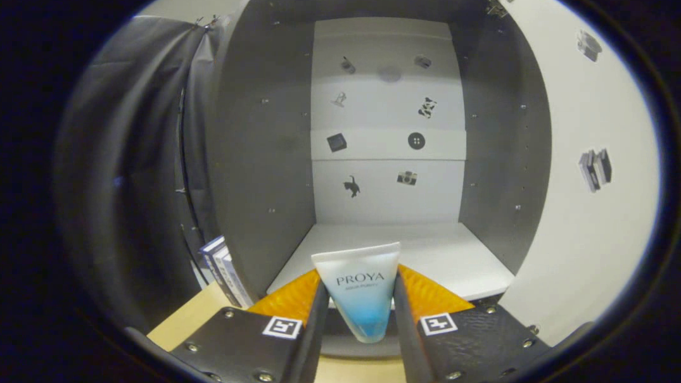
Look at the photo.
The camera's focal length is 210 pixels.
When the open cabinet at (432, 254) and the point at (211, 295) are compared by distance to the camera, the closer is the open cabinet at (432, 254).
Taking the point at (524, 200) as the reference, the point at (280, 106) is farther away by 1.3 inches.
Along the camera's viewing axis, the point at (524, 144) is 3.1 inches out.
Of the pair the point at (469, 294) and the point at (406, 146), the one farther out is the point at (406, 146).
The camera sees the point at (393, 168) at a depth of 6.7 inches.
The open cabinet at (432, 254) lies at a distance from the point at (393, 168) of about 3.4 inches.
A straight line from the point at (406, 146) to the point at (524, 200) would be 4.2 inches long.
